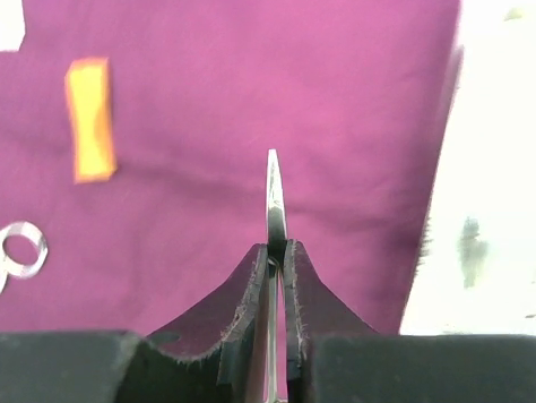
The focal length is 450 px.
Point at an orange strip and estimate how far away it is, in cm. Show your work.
Position in the image: (86, 77)
Opposite edges: (85, 59), (95, 180)
Apparent size = √((95 − 85)² + (180 − 59)²) = 121 px
Physical size ≈ 6.4 cm
Distance = focal length × physical size / apparent size = 450 × 6.4 / 121 = 23.8 cm
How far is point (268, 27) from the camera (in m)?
0.23
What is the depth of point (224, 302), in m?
0.09
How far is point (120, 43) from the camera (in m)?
0.23
